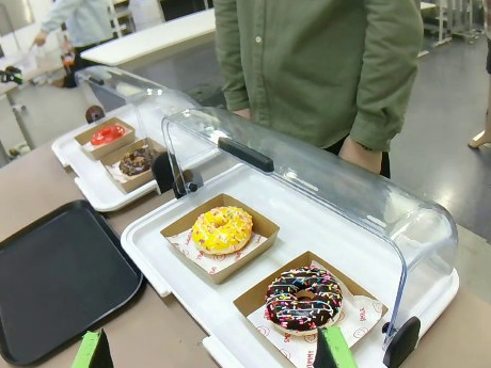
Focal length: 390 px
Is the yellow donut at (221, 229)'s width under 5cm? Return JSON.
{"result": false}
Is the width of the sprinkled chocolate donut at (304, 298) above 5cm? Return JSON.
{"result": true}
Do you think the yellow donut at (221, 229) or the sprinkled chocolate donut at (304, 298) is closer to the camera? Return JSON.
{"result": "sprinkled chocolate donut"}
